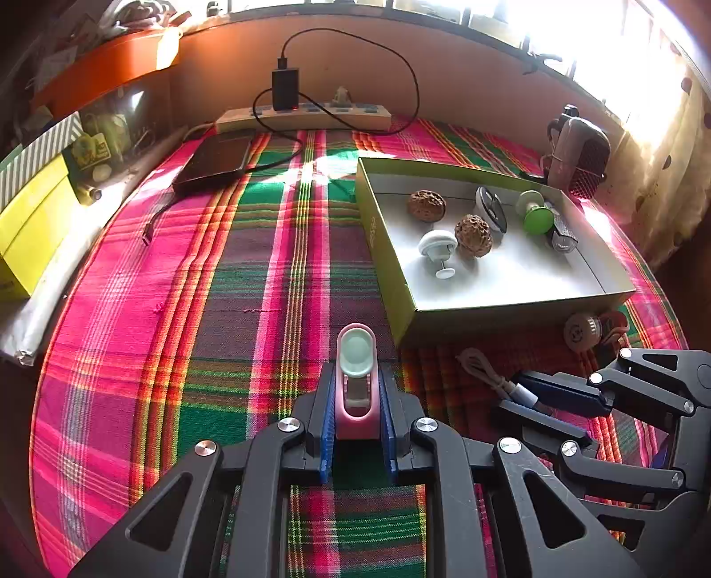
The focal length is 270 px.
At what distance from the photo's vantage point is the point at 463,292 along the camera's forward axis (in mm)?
167

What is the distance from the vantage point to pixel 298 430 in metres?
0.077

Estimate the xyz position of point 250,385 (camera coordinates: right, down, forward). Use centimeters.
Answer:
(-5.1, 4.0, 12.2)

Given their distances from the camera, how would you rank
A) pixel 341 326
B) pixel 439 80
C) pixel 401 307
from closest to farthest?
pixel 401 307 < pixel 341 326 < pixel 439 80

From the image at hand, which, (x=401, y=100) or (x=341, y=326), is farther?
(x=401, y=100)

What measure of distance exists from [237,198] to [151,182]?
5.70 inches

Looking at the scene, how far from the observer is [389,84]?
1.221 feet

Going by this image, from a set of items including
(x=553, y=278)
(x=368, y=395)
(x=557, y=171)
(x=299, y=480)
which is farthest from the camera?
(x=557, y=171)

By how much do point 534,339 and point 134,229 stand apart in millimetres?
329

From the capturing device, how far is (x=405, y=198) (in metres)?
0.220

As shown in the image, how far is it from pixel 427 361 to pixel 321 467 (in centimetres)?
8.7

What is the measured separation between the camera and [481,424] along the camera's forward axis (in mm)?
118

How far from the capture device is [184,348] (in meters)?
0.128

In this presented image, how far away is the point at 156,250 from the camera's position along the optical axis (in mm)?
170

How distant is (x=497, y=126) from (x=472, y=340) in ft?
1.734

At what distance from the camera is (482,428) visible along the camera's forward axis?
117mm

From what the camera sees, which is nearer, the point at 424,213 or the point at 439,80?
the point at 424,213

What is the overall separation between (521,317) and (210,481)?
157 millimetres

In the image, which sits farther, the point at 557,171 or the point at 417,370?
the point at 557,171

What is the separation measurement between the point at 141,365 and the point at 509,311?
201mm

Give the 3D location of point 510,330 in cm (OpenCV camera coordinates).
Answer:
(9.2, 1.7, 14.4)

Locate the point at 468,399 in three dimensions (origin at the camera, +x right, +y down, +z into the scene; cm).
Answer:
(5.8, 5.0, 12.6)

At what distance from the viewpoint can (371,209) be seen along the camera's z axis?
6.47 inches
